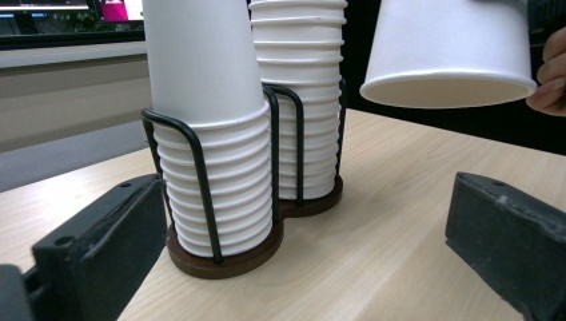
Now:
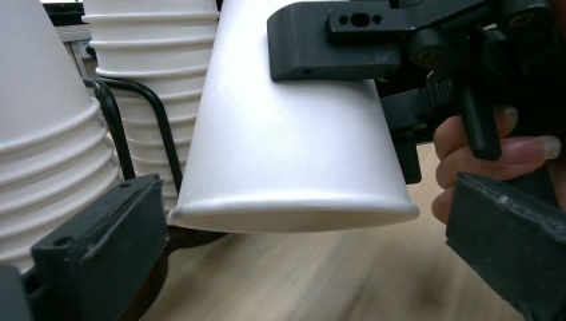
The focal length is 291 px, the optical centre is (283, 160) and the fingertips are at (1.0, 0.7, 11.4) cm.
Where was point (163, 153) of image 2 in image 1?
[295, 142]
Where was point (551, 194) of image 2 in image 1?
out of view
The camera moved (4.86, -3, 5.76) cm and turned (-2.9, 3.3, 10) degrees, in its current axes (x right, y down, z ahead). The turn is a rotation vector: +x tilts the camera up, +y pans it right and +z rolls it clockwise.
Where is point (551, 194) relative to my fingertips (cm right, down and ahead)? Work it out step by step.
Same point in image 1: out of view, so can't triangulate
Depth ≈ 13.1 cm
Right of the camera = (x − centre x) × depth ÷ focal length = (551 − 283) × 13.1 ÷ 291 = 12.1 cm
Down from the camera = (y − centre y) × depth ÷ focal length = (194 − 160) × 13.1 ÷ 291 = 1.5 cm
From the fingertips = (right, down, depth) − fingertips = (12.1, 1.5, 13.1) − (1.0, 0.7, 11.4) = (11.1, 0.8, 1.7) cm
Between the fingers? no
